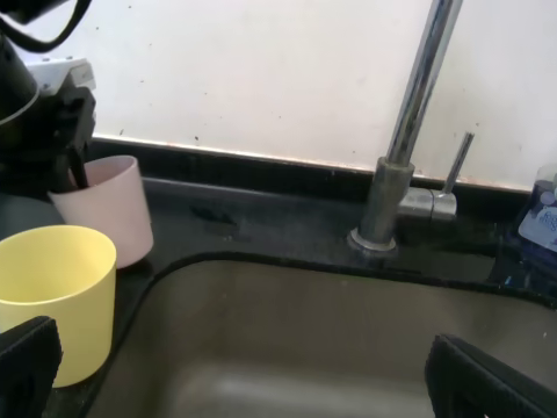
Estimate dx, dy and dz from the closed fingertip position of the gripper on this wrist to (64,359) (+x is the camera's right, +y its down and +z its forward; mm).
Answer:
(-119, 54, 117)

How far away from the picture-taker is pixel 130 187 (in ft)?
0.978

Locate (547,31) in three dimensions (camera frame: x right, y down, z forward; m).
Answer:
(0.288, -0.191, 0.439)

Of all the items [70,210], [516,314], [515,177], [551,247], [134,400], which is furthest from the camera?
[515,177]

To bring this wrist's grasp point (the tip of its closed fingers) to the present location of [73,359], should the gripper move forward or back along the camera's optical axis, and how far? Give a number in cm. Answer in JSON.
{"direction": "forward", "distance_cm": 12.1}

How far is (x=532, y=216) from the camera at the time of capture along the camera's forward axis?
0.459 m

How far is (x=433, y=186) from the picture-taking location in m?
0.498

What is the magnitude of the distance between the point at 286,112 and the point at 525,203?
306 millimetres

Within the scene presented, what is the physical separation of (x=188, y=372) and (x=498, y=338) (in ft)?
1.104

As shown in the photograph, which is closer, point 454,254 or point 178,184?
point 454,254

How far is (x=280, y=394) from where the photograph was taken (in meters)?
0.450

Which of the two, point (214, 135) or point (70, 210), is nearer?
point (70, 210)

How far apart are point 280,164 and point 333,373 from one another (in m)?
0.263

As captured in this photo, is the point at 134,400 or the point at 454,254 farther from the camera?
the point at 454,254

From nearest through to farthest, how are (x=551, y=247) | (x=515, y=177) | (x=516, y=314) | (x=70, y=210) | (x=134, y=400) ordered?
(x=70, y=210)
(x=134, y=400)
(x=516, y=314)
(x=551, y=247)
(x=515, y=177)

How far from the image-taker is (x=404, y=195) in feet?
1.323

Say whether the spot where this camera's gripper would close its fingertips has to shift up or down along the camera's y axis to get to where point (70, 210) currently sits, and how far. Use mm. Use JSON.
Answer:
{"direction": "up", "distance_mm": 34}

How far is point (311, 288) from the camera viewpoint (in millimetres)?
400

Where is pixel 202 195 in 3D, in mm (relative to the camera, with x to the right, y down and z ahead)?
(-97, -17, 477)

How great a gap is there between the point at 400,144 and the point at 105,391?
1.090 ft

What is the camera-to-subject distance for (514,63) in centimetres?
45.4

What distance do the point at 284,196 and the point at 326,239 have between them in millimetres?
99

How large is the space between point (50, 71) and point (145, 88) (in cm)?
18.6

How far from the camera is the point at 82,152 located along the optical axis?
0.262 metres

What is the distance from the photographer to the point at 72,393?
0.740 ft

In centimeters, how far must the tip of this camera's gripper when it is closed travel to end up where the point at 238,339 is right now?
35.9

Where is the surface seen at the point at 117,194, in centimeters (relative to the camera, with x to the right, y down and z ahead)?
(-12.6, -1.1, 28.8)
